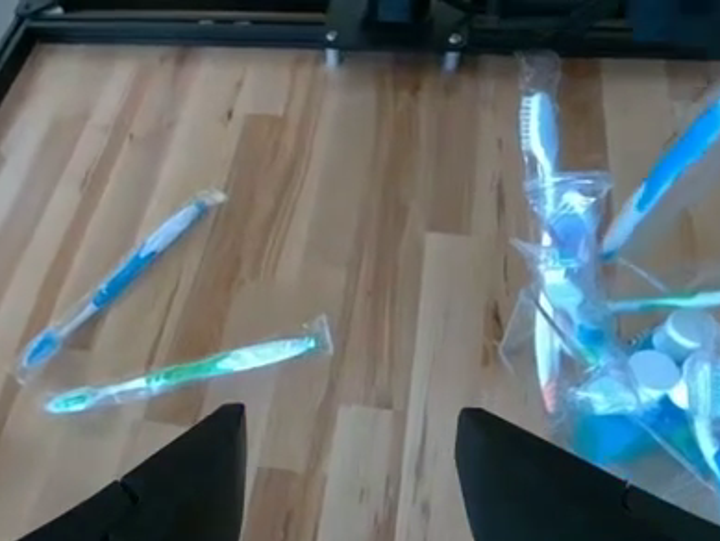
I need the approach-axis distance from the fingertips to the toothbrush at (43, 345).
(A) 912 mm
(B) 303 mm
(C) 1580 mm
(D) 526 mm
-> (B)
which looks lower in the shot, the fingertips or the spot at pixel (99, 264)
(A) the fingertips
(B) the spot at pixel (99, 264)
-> (A)
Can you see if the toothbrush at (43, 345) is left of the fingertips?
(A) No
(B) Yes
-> (B)
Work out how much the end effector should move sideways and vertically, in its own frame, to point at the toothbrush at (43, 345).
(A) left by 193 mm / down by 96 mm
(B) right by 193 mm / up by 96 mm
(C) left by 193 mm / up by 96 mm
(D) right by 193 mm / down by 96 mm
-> (A)
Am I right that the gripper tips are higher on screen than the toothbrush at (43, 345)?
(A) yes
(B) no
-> (B)
